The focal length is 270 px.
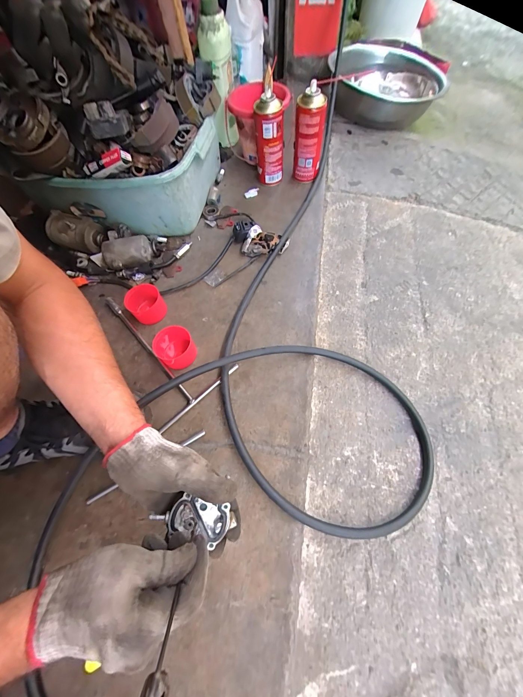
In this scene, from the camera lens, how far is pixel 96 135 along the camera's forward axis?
18.49 inches

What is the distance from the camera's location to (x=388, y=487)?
418mm

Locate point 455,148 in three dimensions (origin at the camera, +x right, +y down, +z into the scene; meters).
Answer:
(0.612, -0.631, 0.848)

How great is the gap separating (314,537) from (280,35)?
1458 millimetres

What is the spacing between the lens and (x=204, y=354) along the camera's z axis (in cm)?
51.2

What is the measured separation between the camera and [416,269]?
615 mm

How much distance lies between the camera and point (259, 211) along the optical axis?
68.3 cm

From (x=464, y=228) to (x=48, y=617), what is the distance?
986 mm

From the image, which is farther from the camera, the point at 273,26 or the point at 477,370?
the point at 273,26

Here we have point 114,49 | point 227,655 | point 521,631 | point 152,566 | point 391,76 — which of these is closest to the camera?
point 152,566

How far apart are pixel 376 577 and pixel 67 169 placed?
2.780 feet

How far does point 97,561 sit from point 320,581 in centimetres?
29.2

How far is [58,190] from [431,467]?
877mm

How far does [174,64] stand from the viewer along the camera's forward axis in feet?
1.850

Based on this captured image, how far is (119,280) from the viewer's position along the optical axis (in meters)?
0.605

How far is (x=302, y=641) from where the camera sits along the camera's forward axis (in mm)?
337

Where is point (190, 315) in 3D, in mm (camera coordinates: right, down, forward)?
(-145, -68, 546)

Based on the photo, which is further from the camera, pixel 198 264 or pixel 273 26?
pixel 273 26

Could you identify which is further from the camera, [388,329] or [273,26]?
[273,26]

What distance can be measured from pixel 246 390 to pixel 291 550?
0.237 metres

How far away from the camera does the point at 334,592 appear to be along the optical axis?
35.8 cm

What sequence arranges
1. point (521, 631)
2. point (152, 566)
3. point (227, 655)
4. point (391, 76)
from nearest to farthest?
point (152, 566) < point (227, 655) < point (521, 631) < point (391, 76)

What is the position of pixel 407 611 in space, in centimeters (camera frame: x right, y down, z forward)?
(19.4, 34.9, 35.6)
